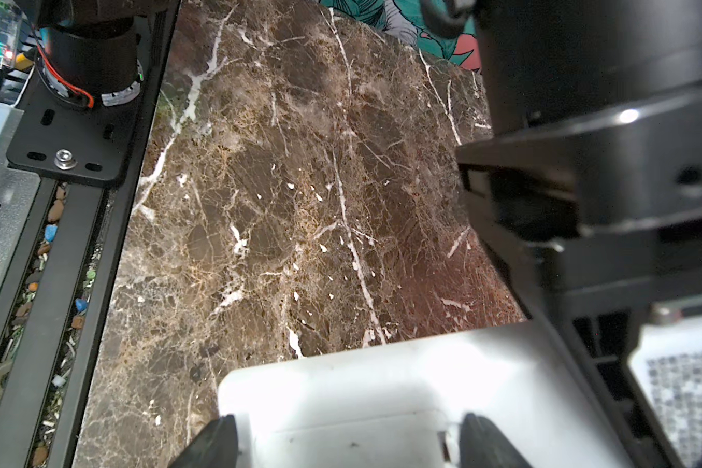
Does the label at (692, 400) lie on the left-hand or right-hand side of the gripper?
right

